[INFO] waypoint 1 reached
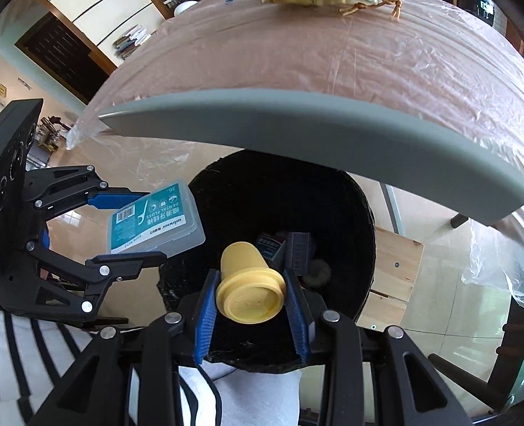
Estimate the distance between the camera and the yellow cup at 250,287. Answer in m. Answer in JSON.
{"result_m": 0.095}

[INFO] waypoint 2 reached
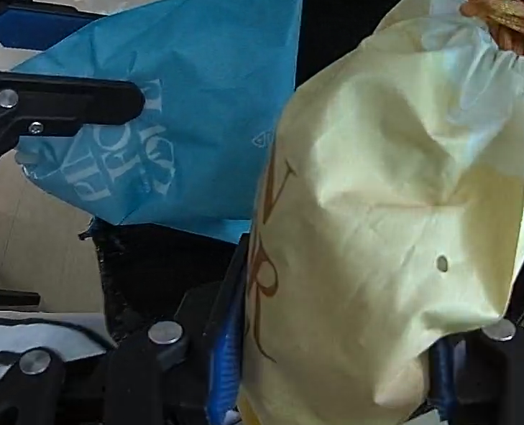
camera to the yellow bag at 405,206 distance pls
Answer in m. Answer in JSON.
{"result_m": 0.066}

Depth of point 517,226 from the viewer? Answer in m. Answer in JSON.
{"result_m": 0.062}

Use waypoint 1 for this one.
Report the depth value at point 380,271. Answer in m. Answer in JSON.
{"result_m": 0.454}

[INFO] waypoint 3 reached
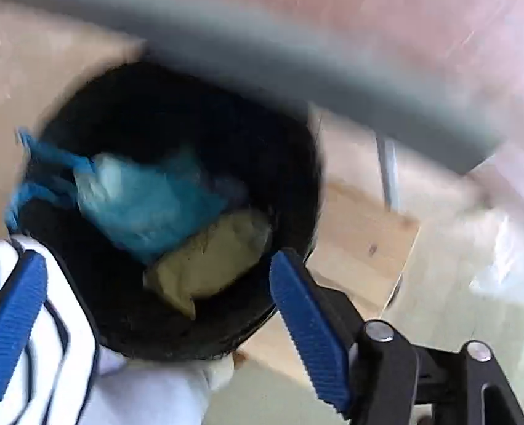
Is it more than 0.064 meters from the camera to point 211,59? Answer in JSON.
{"result": true}

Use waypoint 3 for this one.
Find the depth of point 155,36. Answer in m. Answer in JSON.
{"result_m": 0.156}

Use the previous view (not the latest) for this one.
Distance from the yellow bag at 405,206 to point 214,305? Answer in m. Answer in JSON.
{"result_m": 0.043}

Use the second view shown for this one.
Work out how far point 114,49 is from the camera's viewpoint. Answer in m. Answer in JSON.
{"result_m": 0.134}

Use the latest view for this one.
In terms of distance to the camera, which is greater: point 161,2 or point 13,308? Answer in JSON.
{"result": "point 161,2"}

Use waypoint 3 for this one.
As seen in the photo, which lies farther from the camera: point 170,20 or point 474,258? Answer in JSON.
{"result": "point 474,258"}

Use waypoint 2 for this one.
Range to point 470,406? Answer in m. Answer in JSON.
{"result_m": 0.062}

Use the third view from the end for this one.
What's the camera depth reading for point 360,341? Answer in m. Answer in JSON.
{"result_m": 0.060}

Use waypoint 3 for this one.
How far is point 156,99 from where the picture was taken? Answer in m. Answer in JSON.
{"result_m": 0.299}

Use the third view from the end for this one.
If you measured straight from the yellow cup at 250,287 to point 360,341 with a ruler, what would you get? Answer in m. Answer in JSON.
{"result_m": 0.053}

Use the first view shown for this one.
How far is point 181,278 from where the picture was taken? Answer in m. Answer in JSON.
{"result_m": 0.257}

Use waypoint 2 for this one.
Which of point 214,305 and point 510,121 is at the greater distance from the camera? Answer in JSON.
{"result": "point 214,305"}

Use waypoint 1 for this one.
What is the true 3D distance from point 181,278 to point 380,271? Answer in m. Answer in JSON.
{"result_m": 0.435}

